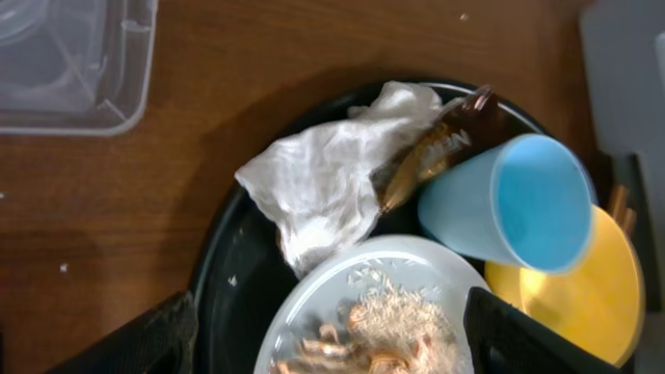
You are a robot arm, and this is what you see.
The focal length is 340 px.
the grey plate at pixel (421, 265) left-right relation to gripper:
Right.
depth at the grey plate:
24 cm.
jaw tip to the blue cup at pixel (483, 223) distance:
12 cm.
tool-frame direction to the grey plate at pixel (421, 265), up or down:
Down.
